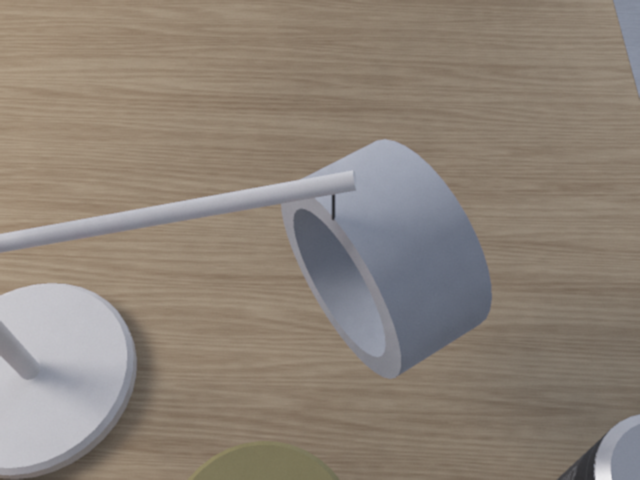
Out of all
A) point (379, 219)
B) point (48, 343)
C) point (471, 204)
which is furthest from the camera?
point (471, 204)

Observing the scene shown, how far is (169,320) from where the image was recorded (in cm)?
43.8

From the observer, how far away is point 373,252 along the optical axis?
0.907ft

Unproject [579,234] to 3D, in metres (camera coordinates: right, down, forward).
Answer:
(0.172, -0.004, 0.468)

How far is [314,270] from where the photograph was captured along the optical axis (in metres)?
0.358

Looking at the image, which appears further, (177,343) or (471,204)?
(471,204)

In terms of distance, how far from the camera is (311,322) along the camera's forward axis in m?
0.436

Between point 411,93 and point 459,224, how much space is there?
273mm

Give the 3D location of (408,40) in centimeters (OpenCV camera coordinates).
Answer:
(7.1, -16.0, 57.0)

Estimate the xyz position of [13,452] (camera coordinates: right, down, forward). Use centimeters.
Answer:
(-16.5, 11.4, 38.1)

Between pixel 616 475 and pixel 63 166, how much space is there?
1.331 ft

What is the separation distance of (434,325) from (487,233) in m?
0.194

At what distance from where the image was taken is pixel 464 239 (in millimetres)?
287

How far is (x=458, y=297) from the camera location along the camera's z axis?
0.291m

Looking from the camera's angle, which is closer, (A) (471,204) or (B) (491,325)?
(B) (491,325)

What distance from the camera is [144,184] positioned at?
19.48 inches

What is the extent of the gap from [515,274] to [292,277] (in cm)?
14.3

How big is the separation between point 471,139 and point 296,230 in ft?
0.720

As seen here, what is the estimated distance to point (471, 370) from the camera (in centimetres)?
41.8

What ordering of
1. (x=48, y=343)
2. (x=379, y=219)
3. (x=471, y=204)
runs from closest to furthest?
(x=379, y=219) → (x=48, y=343) → (x=471, y=204)

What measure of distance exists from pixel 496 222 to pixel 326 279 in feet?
0.542

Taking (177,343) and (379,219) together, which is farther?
(177,343)

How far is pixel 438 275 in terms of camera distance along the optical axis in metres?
0.284
